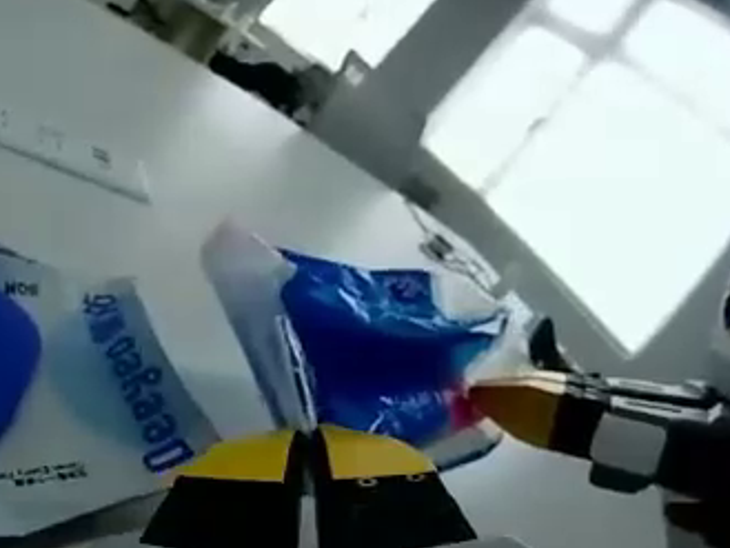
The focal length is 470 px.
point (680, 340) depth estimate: 1745mm
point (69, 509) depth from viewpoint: 97mm
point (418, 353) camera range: 172mm
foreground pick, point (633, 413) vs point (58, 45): point (633, 413)
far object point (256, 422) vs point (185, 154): point (185, 154)
